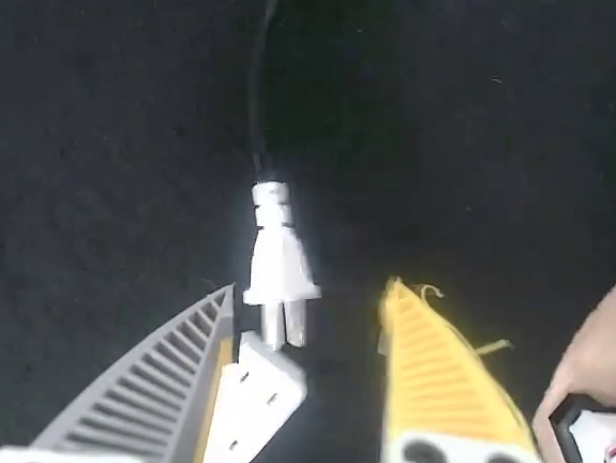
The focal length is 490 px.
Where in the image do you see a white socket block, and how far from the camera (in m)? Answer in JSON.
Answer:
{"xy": [252, 406], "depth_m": 0.173}

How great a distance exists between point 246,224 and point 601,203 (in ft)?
0.445

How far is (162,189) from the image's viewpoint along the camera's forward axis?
0.188 meters

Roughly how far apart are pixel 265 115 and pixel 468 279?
101mm

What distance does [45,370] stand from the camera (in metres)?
0.189

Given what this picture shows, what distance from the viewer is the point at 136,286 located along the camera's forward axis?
18.9 cm

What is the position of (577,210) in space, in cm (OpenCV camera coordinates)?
(10.3, -0.8, 19.1)

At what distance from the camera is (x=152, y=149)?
18.8cm

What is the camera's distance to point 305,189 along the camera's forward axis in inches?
7.45

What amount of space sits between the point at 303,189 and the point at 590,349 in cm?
12.6

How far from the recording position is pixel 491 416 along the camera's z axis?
87 millimetres

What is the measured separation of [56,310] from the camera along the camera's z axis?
0.189 m

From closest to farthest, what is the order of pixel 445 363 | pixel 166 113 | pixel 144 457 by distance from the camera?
1. pixel 144 457
2. pixel 445 363
3. pixel 166 113

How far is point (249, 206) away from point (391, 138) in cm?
6.1

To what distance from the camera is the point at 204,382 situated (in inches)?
3.84

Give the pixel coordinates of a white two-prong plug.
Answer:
(276, 266)

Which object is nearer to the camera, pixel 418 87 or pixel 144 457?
pixel 144 457

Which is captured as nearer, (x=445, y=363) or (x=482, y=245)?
(x=445, y=363)

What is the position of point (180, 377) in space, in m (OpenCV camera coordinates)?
(-0.025, 0.028, 0.094)
